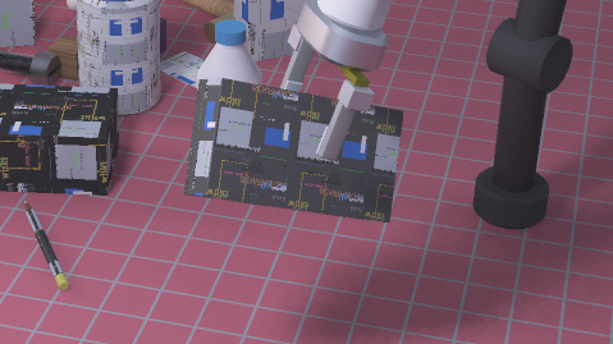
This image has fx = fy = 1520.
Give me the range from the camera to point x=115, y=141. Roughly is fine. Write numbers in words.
One hundred fifty-four centimetres
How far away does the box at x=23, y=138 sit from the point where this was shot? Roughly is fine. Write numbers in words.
One hundred forty-six centimetres
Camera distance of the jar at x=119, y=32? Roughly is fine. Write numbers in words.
One hundred fifty-six centimetres
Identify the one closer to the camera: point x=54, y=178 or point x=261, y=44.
Point x=54, y=178
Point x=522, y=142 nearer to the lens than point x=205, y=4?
Yes
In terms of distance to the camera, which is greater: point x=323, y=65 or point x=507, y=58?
Point x=323, y=65
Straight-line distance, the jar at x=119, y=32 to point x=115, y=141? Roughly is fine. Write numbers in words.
Twelve centimetres
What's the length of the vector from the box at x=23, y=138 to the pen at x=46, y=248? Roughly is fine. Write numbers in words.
Thirteen centimetres
